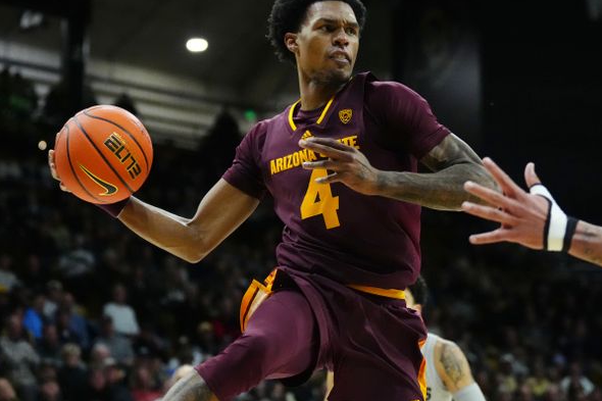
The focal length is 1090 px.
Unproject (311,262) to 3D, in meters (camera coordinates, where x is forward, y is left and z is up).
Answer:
(4.49, -0.04, -0.26)

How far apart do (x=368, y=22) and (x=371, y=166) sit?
21.0m

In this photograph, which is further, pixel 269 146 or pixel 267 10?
pixel 267 10

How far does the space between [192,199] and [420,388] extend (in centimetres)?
1464

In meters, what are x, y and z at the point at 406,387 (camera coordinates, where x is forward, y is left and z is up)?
(4.37, -0.43, -0.75)

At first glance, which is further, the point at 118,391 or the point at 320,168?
the point at 118,391

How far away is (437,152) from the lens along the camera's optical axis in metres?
4.41

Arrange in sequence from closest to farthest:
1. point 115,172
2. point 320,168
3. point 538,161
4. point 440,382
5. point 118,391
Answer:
point 320,168
point 115,172
point 440,382
point 118,391
point 538,161

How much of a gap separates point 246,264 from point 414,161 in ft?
43.9

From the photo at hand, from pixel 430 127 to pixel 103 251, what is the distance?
1189cm

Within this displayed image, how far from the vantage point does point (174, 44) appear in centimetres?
2477

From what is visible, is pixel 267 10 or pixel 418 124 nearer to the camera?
pixel 418 124

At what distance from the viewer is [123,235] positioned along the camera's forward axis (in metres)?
16.4

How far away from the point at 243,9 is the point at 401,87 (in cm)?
2061

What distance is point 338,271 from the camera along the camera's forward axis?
4.44m

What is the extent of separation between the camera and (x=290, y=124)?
4820mm

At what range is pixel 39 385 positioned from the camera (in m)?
11.4

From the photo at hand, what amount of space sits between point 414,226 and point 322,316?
619 mm

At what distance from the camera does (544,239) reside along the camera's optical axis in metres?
3.13

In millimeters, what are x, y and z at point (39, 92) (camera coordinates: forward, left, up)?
(23269, 5560, 2301)

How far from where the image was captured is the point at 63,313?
12.9 metres

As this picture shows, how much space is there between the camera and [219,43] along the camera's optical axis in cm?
2515

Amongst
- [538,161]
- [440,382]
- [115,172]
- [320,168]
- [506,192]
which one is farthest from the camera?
[538,161]
